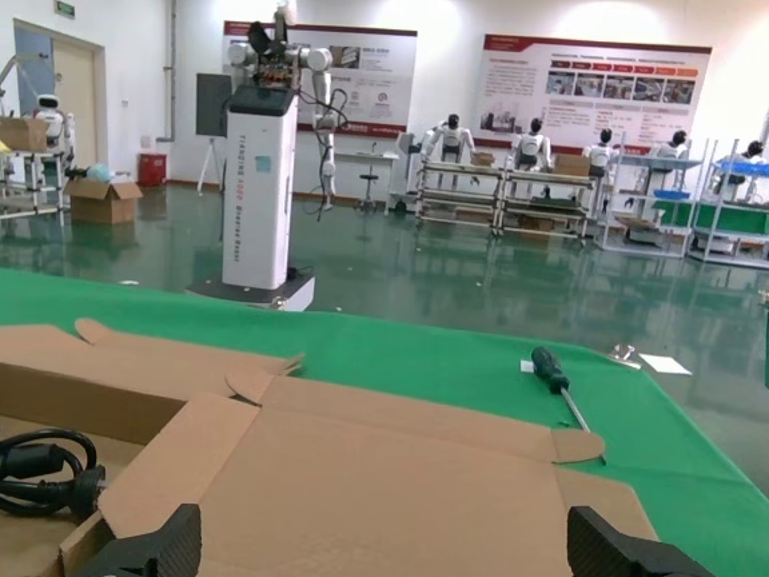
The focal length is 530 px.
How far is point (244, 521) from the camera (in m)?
0.33
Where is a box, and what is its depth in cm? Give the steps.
Pixel: (99, 203)
Edges: (72, 200), (136, 204)
Apparent size = sqrt((136 - 72)^2 + (204 - 200)^2) = 64 px
Real size ≈ 60.2 cm
Distance from the camera = focal length * real size / apparent size = 530 * 60.2 / 64 = 498.5 cm
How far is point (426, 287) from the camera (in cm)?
389.6
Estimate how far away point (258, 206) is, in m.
2.46
